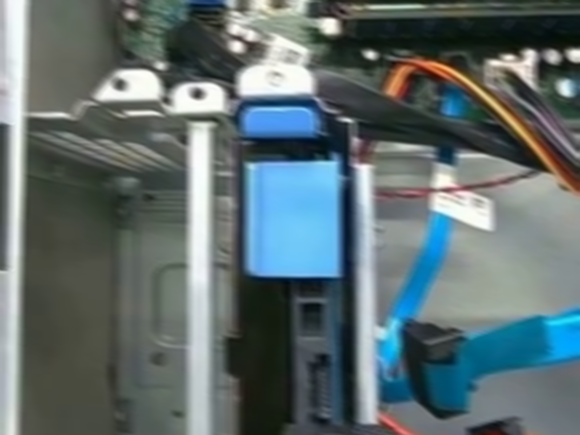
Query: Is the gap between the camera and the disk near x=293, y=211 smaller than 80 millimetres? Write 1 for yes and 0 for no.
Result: 0
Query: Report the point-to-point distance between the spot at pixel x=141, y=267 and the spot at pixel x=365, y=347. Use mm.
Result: roughly 170 millimetres
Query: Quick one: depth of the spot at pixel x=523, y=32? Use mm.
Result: roughly 289 millimetres
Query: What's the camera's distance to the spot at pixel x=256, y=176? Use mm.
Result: roughly 166 millimetres
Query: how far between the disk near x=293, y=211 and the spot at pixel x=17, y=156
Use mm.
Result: roughly 62 millimetres
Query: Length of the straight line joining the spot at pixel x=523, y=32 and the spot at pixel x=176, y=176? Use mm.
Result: roughly 155 millimetres
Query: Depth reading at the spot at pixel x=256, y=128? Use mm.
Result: roughly 164 millimetres
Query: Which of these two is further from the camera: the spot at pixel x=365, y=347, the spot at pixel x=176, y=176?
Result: the spot at pixel x=176, y=176
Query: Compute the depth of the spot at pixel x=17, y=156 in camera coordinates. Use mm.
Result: roughly 160 millimetres
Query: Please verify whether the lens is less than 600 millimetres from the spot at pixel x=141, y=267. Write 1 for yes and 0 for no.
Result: 1
